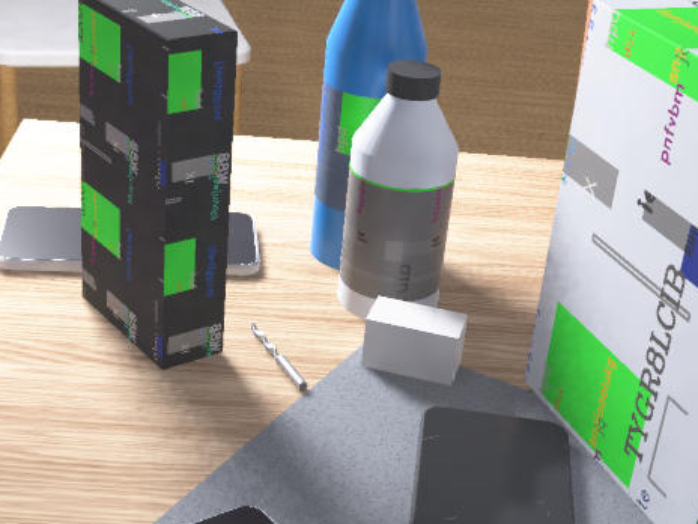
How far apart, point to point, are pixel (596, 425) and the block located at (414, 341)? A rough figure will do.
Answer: A string stretched from pixel (596, 425) to the block located at (414, 341) would measure 11 cm.
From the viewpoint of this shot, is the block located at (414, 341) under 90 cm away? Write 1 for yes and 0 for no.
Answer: 1
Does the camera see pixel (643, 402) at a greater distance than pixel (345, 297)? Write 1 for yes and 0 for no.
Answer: 0
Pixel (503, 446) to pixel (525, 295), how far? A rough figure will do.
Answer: As the crow flies, pixel (503, 446) to pixel (525, 295) is 18 cm.
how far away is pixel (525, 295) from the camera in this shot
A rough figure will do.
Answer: The distance from the camera to pixel (525, 295) comes out to 79 cm.
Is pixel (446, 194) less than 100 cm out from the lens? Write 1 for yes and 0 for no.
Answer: 1
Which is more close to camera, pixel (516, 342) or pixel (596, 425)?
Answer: Of pixel (516, 342) and pixel (596, 425), the shallower in depth is pixel (596, 425).
